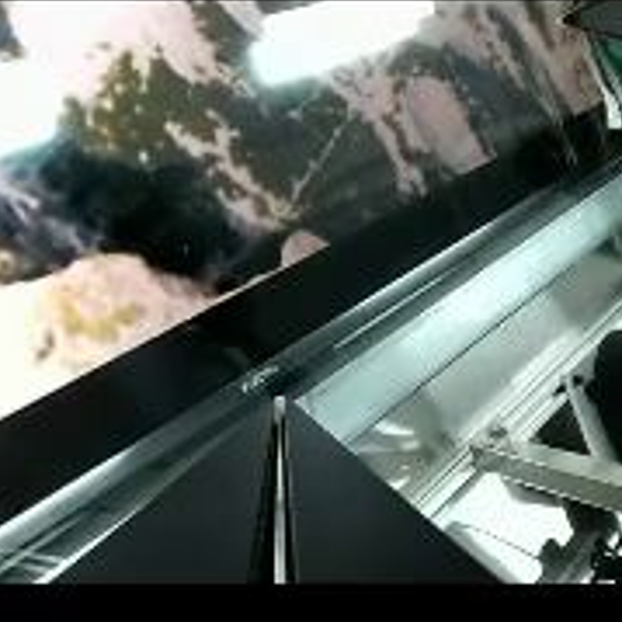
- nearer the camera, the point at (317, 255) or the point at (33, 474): point at (33, 474)
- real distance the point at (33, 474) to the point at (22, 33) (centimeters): 21.7
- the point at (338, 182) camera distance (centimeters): 54.6
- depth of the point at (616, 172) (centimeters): 76.4
